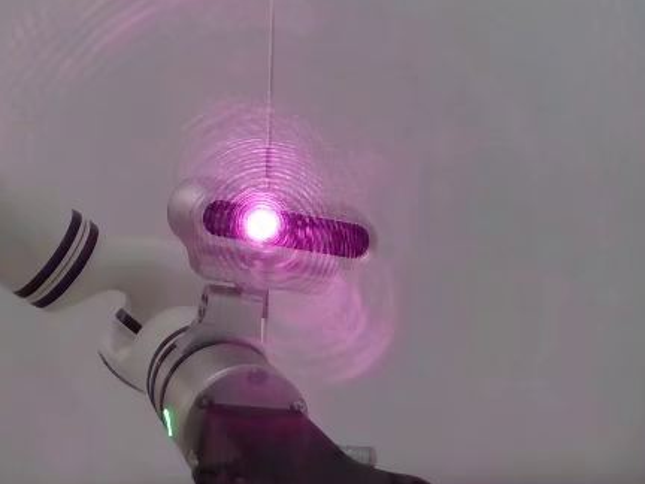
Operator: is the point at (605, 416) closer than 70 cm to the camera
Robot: No
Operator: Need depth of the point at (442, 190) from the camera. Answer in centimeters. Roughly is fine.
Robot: 80
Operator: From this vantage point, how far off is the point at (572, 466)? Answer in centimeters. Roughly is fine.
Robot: 87
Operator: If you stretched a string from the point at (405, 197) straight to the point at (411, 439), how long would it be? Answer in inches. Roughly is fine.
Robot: 9
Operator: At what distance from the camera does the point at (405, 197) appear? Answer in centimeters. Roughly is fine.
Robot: 80
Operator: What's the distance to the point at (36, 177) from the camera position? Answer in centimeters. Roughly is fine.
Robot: 74
